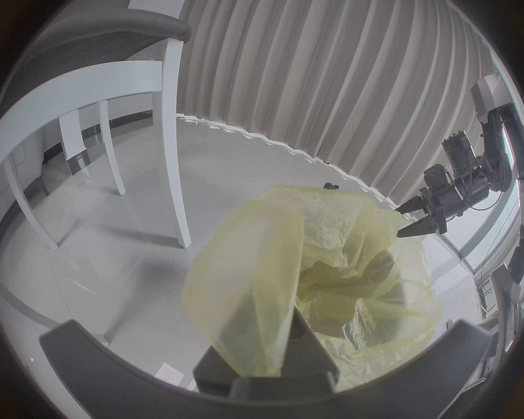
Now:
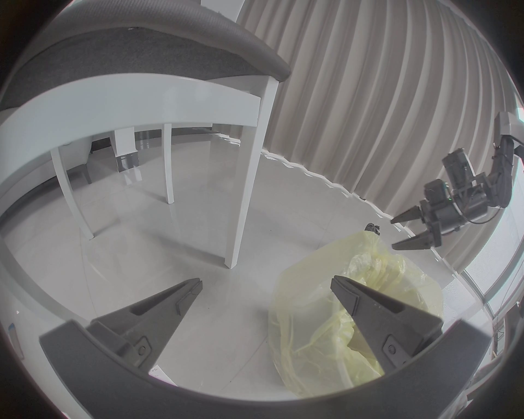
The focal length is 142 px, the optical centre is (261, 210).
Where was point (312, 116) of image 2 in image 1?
[268, 83]
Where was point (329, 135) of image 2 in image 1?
[287, 102]
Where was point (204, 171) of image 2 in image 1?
[156, 154]
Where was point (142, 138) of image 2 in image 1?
[92, 134]
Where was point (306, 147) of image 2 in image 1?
[264, 116]
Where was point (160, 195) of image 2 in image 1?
[112, 188]
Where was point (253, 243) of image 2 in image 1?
[209, 218]
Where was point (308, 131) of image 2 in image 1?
[265, 99]
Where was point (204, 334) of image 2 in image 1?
[169, 318]
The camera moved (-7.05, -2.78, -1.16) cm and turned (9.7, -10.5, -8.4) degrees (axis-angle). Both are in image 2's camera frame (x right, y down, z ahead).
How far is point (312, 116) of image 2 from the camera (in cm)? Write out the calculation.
Same point in image 1: (268, 83)
Lens distortion: too large to triangulate
Depth by eye ≈ 107.9 cm
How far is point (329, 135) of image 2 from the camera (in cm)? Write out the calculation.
Same point in image 1: (287, 102)
Lens distortion: too large to triangulate
Depth by eye ≈ 107.0 cm
